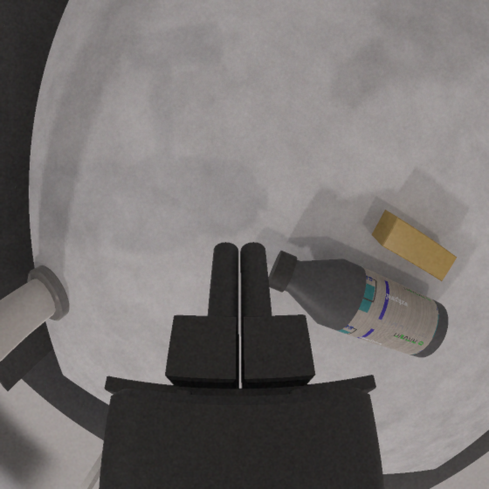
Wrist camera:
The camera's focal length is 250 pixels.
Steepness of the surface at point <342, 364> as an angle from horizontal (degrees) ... 0 deg
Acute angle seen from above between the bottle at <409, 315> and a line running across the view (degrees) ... 20 deg
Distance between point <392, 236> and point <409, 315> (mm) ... 64 mm
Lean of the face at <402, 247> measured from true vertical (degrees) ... 90 deg
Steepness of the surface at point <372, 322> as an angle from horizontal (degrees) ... 3 deg
